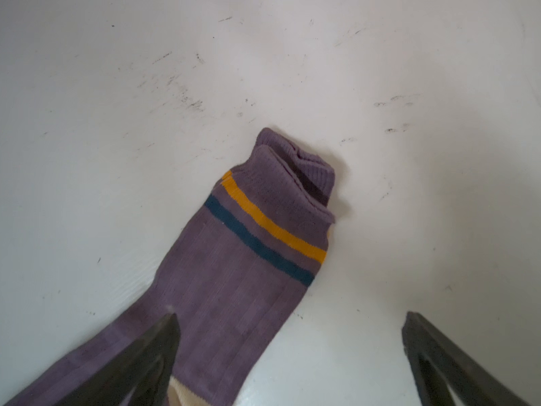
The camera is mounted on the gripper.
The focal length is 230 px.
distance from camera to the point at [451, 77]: 8in
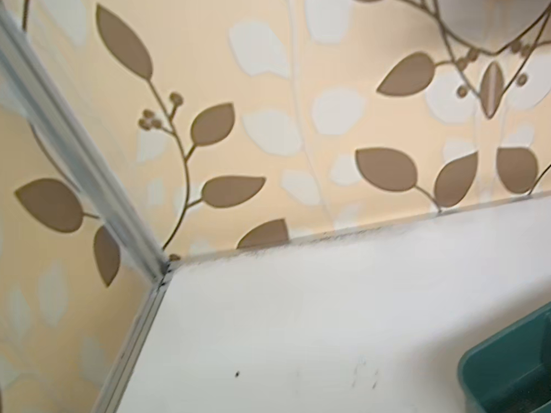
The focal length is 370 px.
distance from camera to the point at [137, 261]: 28in
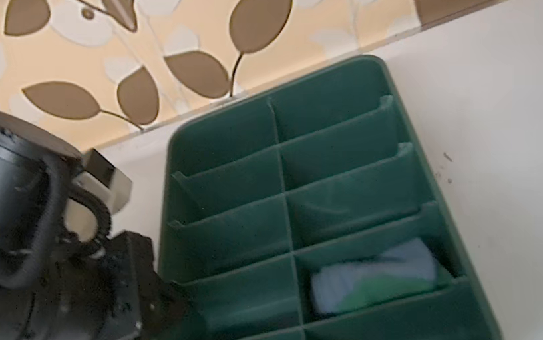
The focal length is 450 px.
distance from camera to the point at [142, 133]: 27in
